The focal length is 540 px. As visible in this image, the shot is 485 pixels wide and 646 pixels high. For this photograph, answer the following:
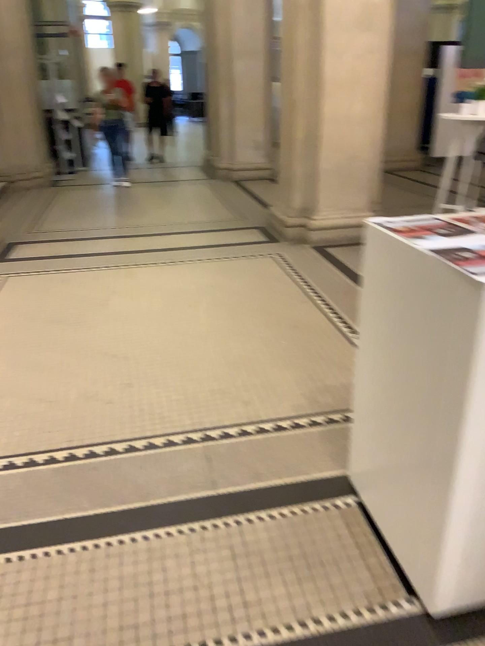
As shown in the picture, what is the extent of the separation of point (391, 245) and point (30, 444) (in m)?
1.68

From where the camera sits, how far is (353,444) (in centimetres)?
201

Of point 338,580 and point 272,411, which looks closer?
point 338,580

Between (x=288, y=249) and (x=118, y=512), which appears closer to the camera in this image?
(x=118, y=512)

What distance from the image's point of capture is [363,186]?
4965mm

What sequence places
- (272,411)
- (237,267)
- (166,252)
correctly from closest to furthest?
(272,411)
(237,267)
(166,252)

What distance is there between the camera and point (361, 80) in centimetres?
461

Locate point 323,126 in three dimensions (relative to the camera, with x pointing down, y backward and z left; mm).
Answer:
(-1707, -4824, -736)

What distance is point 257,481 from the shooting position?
80.2 inches

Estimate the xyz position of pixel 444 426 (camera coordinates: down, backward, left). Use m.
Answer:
(0.28, -1.34, -0.51)

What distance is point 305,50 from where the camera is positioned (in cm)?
484

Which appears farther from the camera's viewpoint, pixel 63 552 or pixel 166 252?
pixel 166 252

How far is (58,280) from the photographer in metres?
4.30

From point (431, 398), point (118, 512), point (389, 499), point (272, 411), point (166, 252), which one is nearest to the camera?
point (431, 398)

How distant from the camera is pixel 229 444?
88.9 inches

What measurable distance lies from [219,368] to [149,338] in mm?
593

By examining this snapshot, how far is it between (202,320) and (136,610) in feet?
6.91

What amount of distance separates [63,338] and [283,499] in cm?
189

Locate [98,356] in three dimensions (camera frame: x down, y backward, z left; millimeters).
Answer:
(227, -3047, 812)

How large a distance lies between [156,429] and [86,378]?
25.4 inches

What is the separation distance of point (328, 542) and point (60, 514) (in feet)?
3.07

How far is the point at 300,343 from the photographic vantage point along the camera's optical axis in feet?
10.4

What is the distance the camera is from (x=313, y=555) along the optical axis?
172cm
